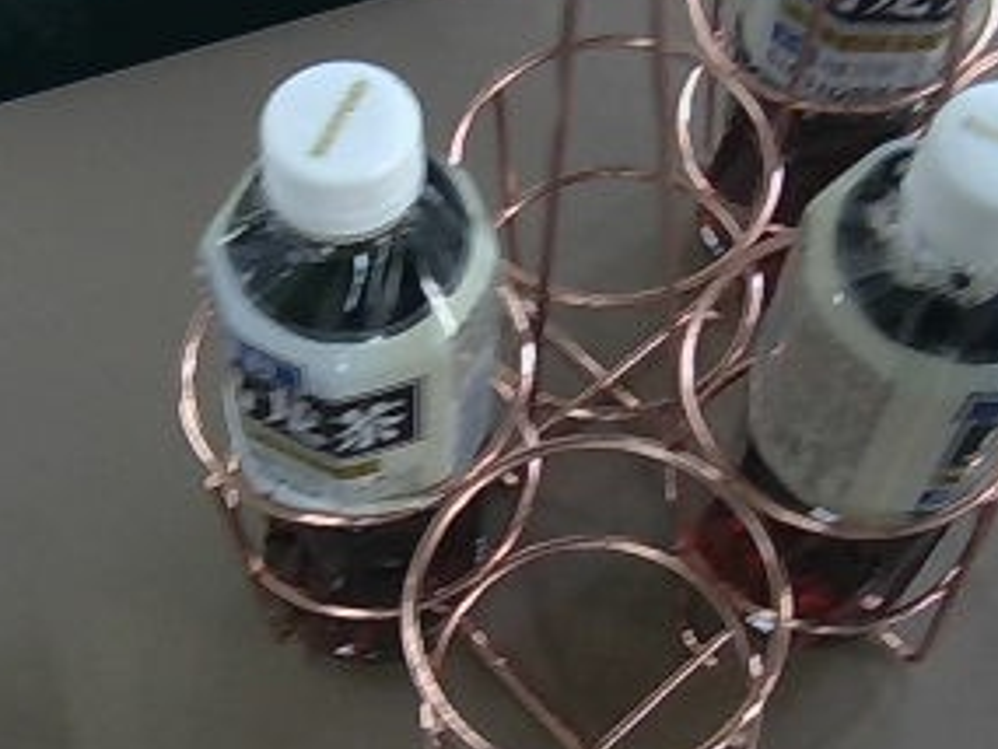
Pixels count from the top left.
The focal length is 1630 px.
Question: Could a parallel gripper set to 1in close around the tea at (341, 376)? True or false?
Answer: false

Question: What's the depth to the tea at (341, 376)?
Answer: ~35.3cm

